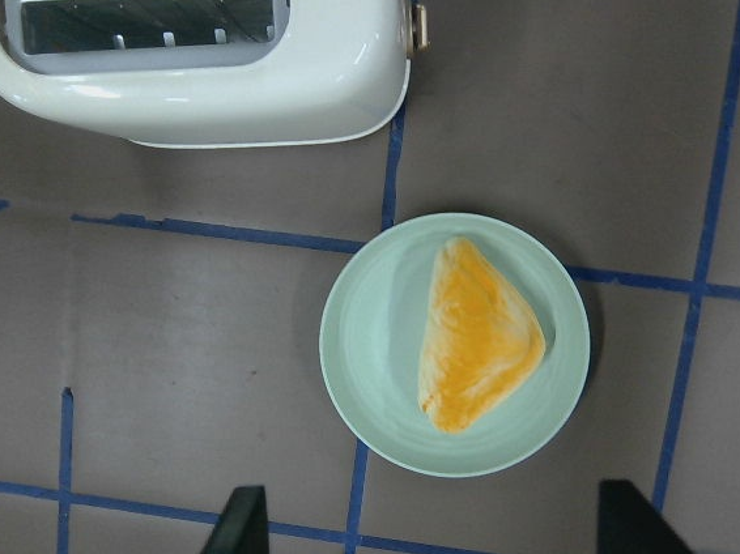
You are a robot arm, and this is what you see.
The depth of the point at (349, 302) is 18.1 in.
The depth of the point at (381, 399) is 18.6 in.
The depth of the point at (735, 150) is 17.0 in.
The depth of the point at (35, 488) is 20.4 in.
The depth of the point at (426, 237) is 17.7 in.
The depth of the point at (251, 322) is 19.0 in.
